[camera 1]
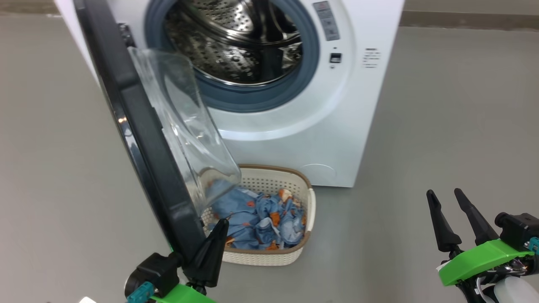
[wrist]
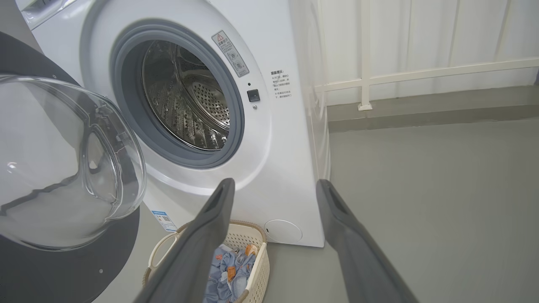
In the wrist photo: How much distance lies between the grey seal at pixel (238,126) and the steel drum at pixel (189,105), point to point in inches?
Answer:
14.9
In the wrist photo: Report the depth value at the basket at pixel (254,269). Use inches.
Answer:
16.4
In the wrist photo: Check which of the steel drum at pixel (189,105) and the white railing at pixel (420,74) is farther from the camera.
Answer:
white railing
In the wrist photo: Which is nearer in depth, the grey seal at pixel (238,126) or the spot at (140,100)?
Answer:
grey seal at pixel (238,126)
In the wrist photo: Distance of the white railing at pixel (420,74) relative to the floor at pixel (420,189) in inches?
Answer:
25.0
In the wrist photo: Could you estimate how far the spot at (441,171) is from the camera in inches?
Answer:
28.3
